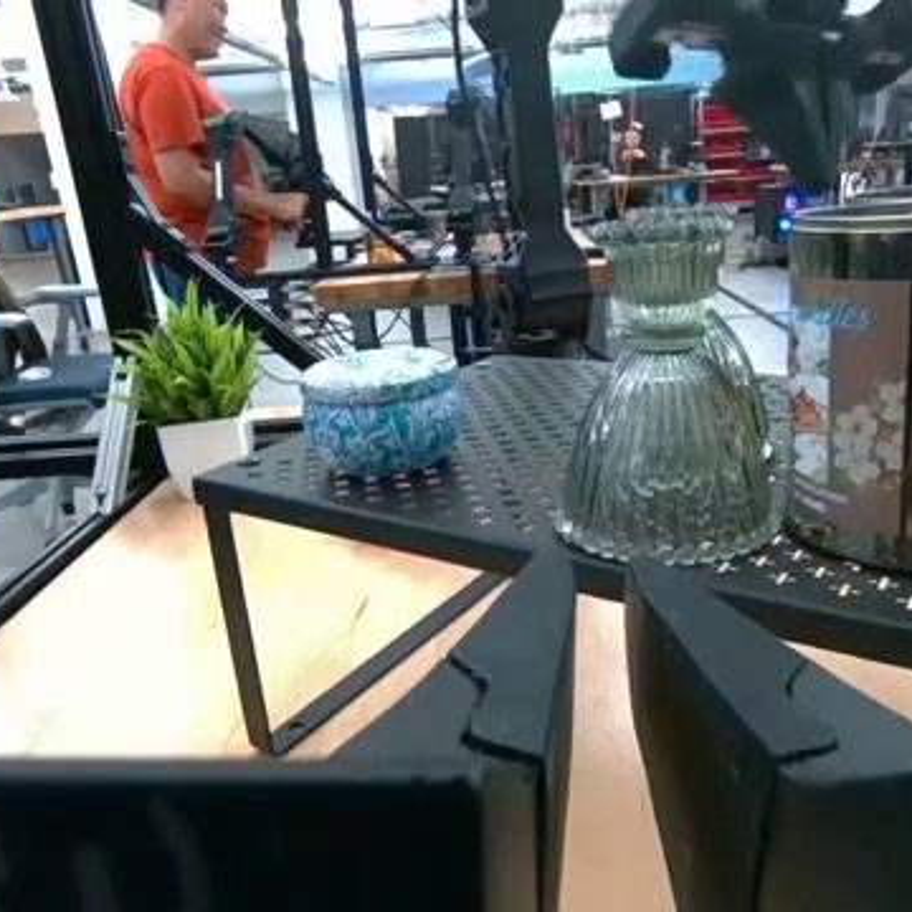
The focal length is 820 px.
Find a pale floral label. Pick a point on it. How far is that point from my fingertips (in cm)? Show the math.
Where the fingertips would meet: pixel (611, 599), depth ≈ 10.9 cm
Pale floral label: pixel (849, 315), depth ≈ 20.2 cm
Forward = object depth - fingertip depth = 20.2 - 10.9 = 9.3 cm
Right of the fingertips ≈ 6.8 cm
Down from the fingertips ≈ -5.4 cm
Straight-line distance = √(forward² + right² + down²) = √(9.3² + 6.8² + (-5.4)²) = 12.7 cm
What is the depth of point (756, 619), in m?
0.212
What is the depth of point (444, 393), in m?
0.310
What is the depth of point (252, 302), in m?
0.735
